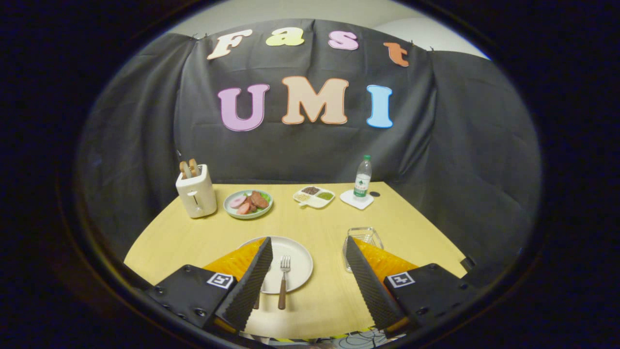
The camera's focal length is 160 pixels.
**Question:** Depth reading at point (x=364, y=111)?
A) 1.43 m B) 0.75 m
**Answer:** B

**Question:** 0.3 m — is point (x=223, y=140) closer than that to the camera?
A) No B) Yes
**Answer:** A

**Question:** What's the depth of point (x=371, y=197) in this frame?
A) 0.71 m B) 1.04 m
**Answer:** A

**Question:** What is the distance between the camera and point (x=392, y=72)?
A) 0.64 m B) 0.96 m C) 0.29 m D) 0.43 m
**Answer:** A

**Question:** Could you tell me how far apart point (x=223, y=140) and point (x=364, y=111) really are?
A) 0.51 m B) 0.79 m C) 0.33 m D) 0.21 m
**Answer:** B

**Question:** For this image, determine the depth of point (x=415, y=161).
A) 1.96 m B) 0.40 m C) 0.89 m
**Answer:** C

